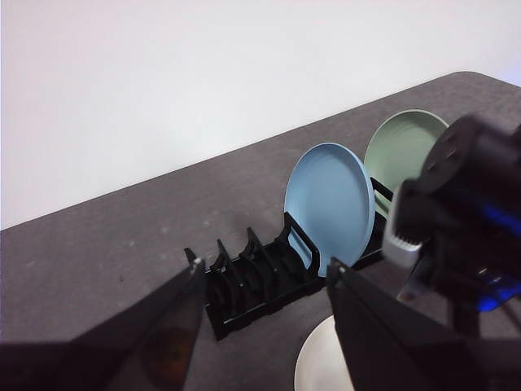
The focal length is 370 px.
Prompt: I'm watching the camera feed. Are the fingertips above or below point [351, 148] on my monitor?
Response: below

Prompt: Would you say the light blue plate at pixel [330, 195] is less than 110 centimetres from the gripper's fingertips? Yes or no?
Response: yes

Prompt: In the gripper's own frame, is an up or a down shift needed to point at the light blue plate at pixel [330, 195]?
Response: down

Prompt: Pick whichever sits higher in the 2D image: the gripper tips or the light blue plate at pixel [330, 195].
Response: the light blue plate at pixel [330, 195]

